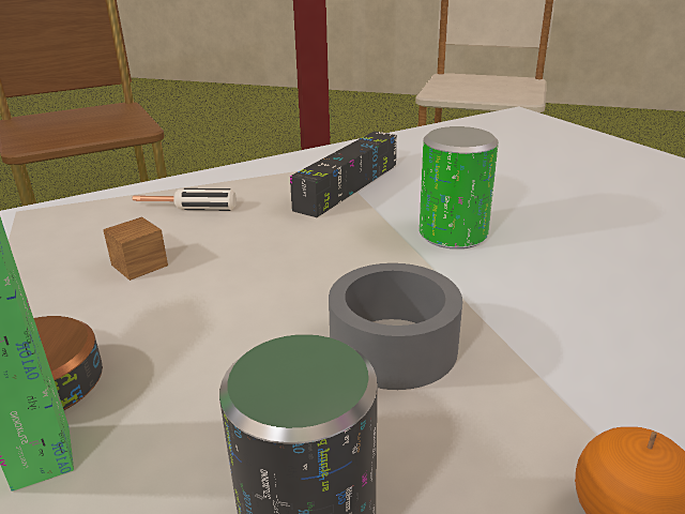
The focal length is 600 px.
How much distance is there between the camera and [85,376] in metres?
0.427

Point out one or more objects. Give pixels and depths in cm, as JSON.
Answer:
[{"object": "block", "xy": [136, 247], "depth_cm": 56.9}, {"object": "screwdriver", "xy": [198, 199], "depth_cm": 69.9}]

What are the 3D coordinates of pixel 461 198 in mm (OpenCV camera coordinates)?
(118, -57, 591)

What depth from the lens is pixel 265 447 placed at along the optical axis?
25.7 centimetres

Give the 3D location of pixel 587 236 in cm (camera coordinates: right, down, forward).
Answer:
(26.3, -2.2, 64.3)

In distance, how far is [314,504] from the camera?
27.3 cm

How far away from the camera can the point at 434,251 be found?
0.620 metres

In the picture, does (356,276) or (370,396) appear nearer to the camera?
(370,396)

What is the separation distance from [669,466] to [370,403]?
15.8 centimetres

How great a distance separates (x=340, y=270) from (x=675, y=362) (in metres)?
0.295

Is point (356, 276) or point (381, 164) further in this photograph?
point (381, 164)

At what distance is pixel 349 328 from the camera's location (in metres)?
0.426

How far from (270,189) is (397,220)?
18.0cm

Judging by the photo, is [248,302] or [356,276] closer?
[356,276]

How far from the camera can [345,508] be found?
0.282 meters

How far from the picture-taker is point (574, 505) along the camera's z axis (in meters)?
0.346

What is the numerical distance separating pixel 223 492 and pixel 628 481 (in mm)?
225

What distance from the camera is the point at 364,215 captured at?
693 millimetres
